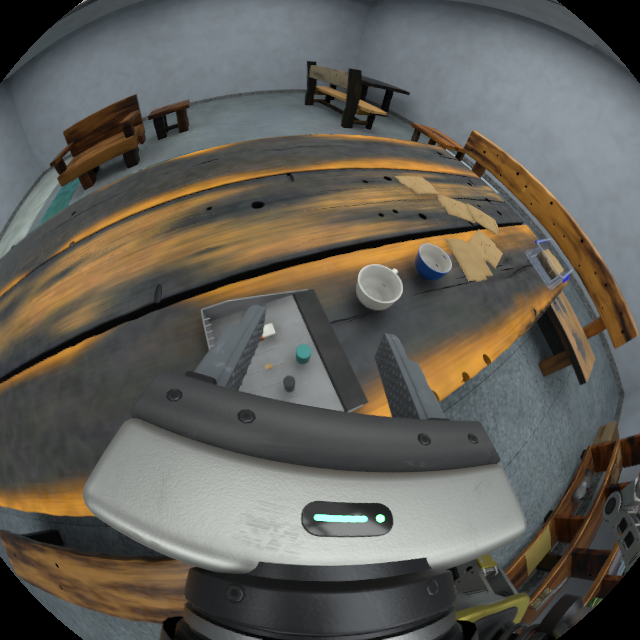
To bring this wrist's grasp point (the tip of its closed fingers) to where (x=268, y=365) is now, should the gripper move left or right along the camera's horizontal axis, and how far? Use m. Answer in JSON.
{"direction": "left", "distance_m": 0.088}

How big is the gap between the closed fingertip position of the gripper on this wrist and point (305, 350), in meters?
0.230

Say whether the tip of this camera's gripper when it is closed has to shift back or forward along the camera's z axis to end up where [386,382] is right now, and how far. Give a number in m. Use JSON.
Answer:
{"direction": "back", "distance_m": 0.025}

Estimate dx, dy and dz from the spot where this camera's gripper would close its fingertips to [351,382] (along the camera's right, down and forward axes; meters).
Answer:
(0.052, 0.098, 0.246)

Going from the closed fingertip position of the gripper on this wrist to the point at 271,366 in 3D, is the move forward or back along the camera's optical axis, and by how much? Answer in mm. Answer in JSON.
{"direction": "forward", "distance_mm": 238}

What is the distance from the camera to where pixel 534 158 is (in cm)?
185.4

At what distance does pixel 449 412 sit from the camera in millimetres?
1122

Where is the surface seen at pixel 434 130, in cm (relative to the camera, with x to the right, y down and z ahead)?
(159.8, -264.5, 233.8)

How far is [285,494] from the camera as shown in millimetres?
39

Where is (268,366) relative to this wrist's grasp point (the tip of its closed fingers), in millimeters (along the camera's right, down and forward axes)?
(-88, 69, 237)

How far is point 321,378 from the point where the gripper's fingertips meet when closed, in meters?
0.258

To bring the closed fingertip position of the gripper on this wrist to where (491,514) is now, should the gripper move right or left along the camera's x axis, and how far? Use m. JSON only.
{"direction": "right", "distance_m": 0.041}

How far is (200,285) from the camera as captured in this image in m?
0.453

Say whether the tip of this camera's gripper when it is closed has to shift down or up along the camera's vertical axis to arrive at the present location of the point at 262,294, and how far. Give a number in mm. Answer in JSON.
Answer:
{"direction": "up", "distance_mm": 59}

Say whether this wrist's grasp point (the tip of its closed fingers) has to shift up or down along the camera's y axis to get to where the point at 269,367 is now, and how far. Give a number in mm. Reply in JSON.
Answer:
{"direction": "down", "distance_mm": 71}

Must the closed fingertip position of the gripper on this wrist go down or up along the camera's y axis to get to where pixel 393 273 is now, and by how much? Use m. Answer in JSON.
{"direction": "up", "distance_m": 0.099}

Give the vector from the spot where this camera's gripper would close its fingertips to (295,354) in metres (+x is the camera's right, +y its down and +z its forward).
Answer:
(-0.044, 0.051, 0.256)
